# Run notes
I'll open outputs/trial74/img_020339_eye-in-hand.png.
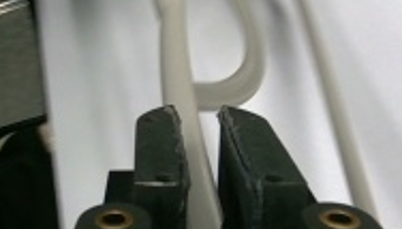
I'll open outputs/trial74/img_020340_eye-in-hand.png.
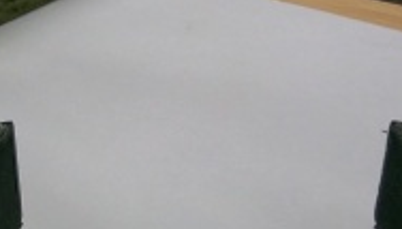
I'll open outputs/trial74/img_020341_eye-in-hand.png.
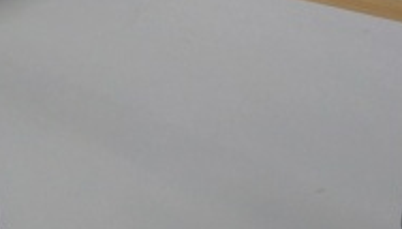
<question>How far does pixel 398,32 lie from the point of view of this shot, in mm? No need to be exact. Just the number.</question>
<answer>406</answer>
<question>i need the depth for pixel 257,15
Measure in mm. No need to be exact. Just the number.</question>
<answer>437</answer>
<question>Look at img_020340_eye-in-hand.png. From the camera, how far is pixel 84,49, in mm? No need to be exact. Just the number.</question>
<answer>417</answer>
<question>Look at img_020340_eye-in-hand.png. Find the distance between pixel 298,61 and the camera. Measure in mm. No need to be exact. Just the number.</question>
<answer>392</answer>
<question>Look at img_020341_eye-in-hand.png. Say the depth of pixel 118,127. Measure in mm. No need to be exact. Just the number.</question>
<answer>315</answer>
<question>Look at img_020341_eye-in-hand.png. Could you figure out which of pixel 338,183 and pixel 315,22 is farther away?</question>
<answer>pixel 315,22</answer>
